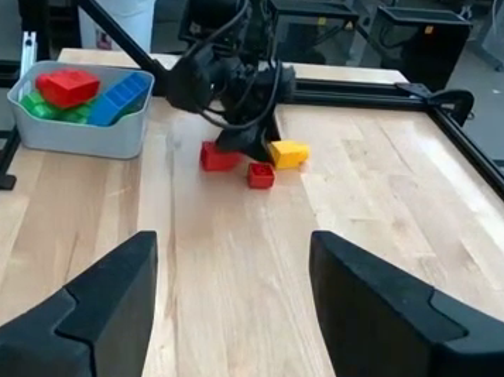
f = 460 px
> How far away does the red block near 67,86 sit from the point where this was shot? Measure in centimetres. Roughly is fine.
Close to 65cm.
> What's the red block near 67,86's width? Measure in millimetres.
Probably around 88mm.
